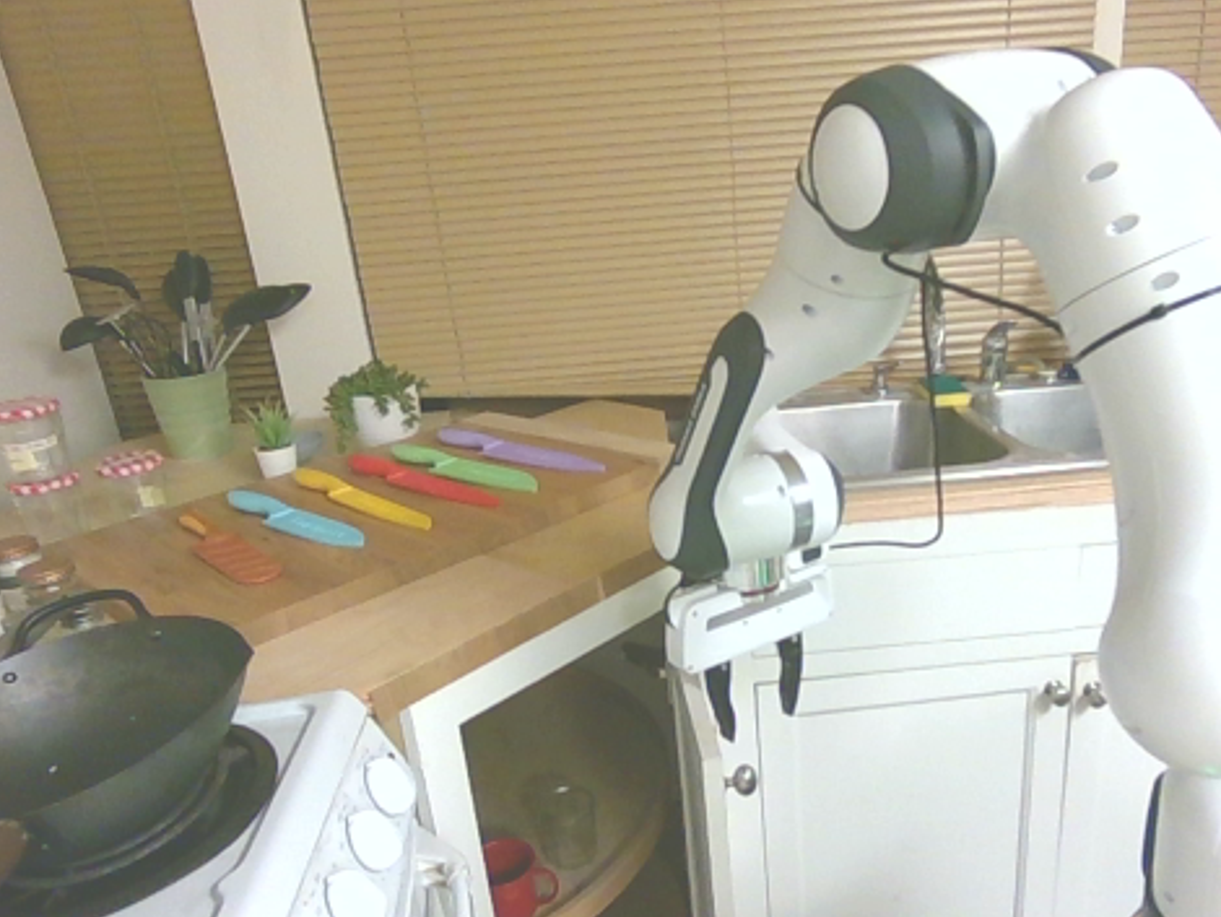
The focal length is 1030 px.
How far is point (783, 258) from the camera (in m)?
0.758
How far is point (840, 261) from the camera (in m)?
0.716
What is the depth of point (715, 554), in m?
0.882
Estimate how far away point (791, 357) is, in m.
0.768
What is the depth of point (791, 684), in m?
1.113
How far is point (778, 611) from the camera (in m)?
1.071
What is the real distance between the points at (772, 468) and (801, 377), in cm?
14.5
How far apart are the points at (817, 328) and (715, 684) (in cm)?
43.2
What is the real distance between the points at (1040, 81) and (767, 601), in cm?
58.9
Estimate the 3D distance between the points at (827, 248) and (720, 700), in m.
0.511
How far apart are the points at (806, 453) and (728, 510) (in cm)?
11.1
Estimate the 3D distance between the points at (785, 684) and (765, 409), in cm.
41.6
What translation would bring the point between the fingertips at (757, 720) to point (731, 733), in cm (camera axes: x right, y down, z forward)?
-2.9, 0.8, -3.3
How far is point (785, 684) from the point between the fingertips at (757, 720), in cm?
5.0
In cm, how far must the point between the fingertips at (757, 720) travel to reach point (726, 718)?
5.5
